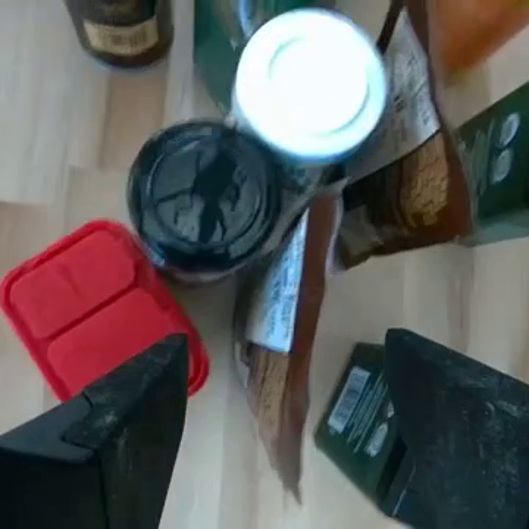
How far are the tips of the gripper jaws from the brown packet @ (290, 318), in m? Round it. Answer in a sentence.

The gap between the jaw tips and the brown packet @ (290, 318) is about 0.03 m.

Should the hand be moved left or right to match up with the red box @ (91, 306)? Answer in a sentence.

To bring the tool in line with the red box @ (91, 306), nudge it left.

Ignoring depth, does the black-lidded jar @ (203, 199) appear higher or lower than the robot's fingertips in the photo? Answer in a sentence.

The black-lidded jar @ (203, 199) is higher in the photo.

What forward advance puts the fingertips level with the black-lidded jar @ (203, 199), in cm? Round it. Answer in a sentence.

Looking down the gripper's axis, the fingertips are behind the black-lidded jar @ (203, 199) by 4 cm.

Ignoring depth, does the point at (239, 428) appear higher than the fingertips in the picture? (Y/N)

N.

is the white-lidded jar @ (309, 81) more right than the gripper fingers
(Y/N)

Y

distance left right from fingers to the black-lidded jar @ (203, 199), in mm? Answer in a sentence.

Taken left-right from the claw, the black-lidded jar @ (203, 199) is located 21 mm to the left.

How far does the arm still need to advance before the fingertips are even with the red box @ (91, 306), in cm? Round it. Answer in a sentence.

The remaining forward travel before the fingers are even with the red box @ (91, 306) is 4 cm.

